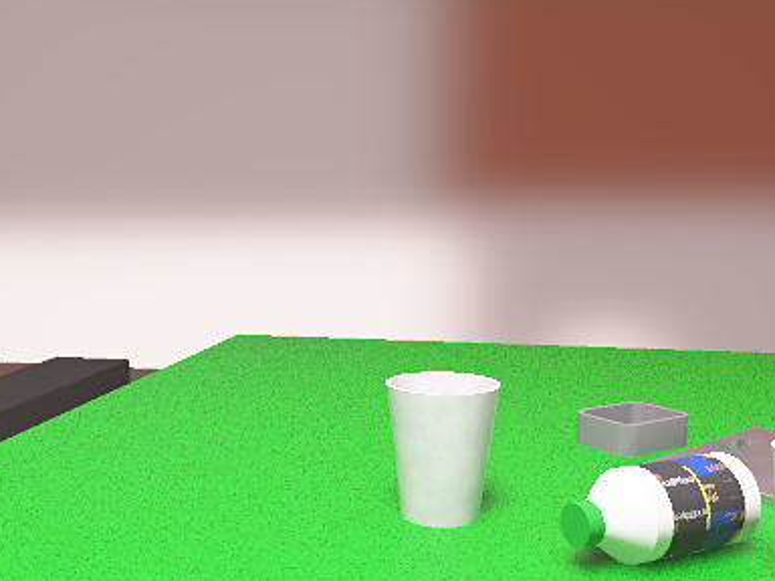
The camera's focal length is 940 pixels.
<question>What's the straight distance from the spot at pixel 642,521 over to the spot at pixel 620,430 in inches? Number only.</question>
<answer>12</answer>
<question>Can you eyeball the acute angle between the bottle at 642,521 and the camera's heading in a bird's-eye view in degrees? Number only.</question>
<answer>61</answer>
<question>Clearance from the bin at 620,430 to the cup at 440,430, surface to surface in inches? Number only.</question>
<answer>9</answer>
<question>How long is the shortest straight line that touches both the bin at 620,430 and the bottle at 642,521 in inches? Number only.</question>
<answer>8</answer>
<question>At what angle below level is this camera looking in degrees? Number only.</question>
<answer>6</answer>
